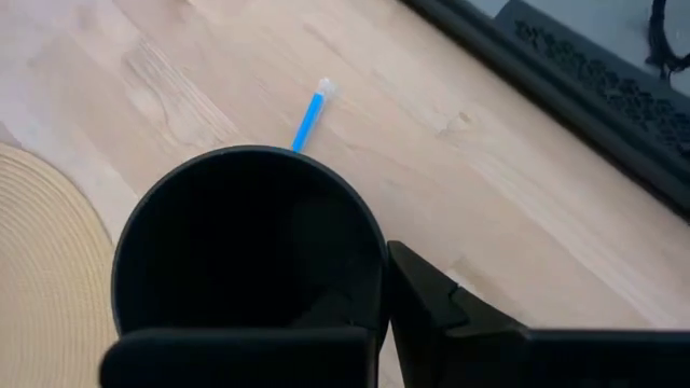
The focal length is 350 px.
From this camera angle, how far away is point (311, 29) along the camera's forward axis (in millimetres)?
276

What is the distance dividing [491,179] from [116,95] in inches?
12.05

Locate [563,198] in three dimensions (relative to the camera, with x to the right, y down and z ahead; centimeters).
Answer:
(14.3, 0.2, 22.8)

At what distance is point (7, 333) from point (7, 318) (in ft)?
0.037

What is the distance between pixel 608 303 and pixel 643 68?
0.540ft

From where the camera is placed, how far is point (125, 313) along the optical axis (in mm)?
96

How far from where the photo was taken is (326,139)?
0.259 m

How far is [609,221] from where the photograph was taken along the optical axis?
0.729 ft

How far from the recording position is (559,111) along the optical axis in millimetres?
232

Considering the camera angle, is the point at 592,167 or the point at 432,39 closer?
the point at 592,167

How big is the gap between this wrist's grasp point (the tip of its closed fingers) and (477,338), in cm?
6.3

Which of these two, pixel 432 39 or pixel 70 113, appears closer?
pixel 432 39

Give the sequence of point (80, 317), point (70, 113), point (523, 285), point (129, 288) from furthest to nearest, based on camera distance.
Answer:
point (70, 113)
point (80, 317)
point (523, 285)
point (129, 288)

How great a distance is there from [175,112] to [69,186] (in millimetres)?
106

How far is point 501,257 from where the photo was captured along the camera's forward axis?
0.228 meters

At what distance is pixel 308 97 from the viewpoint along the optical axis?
0.266m

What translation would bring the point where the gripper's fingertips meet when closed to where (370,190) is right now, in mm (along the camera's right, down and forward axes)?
(6, -23, 138)

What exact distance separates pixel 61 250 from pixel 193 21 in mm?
214

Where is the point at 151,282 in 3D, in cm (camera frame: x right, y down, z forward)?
(-6.2, 2.7, 11.0)

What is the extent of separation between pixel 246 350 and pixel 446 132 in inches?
9.25

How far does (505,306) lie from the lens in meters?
0.222

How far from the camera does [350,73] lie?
265mm

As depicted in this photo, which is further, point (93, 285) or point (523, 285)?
point (93, 285)

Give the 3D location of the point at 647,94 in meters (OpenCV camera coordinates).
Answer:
(0.203, -0.069, 0.233)

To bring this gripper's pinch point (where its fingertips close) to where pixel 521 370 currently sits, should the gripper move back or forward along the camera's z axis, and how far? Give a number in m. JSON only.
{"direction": "back", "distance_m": 0.073}

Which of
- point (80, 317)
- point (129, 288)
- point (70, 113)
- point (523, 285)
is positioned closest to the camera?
point (129, 288)

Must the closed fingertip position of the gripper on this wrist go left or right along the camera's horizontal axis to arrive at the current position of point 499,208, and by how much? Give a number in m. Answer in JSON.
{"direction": "right", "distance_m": 0.092}
